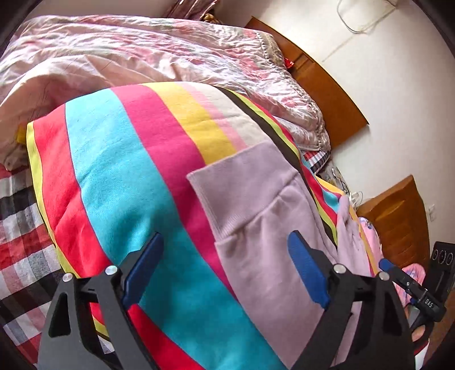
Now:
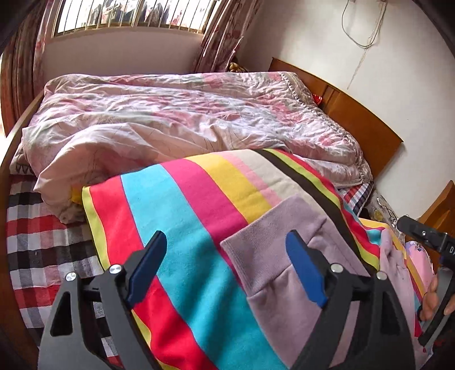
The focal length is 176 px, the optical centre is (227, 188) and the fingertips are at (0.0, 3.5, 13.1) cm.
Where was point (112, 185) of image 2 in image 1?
[55, 114]
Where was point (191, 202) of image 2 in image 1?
[133, 121]
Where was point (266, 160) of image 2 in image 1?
[225, 96]
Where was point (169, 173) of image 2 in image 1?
[115, 94]
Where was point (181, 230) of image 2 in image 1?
[117, 150]
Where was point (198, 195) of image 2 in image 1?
[142, 114]
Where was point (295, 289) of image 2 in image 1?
[268, 238]
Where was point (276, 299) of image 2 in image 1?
[247, 247]
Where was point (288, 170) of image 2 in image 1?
[247, 110]
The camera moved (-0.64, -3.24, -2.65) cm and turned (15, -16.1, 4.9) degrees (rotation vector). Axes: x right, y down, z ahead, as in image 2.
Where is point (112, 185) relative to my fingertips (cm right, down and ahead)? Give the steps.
In image 1: (55, 114)
Lens distortion: too large to triangulate
Estimated depth ≈ 22.8 cm
Right of the camera ≈ -17.5 cm
Down from the camera ≈ -0.3 cm
Offset = (right, down, depth) - fingertips = (-17.5, -0.3, 22.8) - (0.0, 3.5, 13.1) = (-17.5, -3.8, 9.7) cm
Between the fingers? no
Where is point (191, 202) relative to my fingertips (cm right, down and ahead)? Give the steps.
In image 1: (133, 121)
Lens distortion: too large to triangulate
Estimated depth ≈ 19.7 cm
Right of the camera ≈ -4.1 cm
Down from the camera ≈ 1.7 cm
Offset = (right, down, depth) - fingertips = (-4.1, 1.7, 19.7) - (0.0, 3.5, 13.1) = (-4.1, -1.8, 6.6) cm
Between the fingers? no
